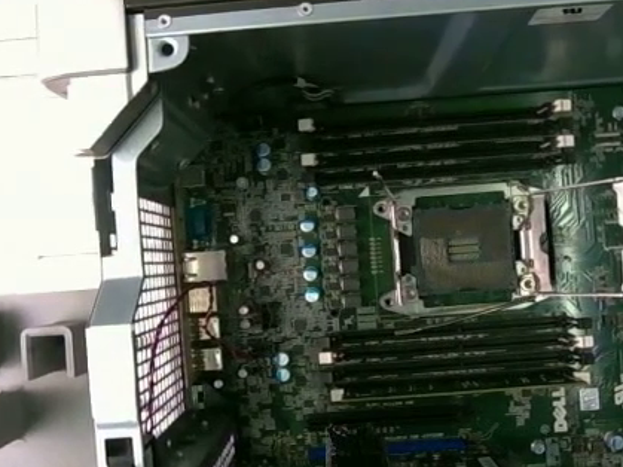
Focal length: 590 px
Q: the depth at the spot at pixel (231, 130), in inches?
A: 14.0
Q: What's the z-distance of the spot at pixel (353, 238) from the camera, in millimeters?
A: 348
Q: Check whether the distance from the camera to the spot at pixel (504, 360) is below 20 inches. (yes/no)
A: yes
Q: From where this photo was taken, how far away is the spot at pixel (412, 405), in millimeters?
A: 345
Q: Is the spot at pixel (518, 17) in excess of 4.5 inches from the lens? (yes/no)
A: yes
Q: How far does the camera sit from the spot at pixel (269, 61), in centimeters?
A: 26.2
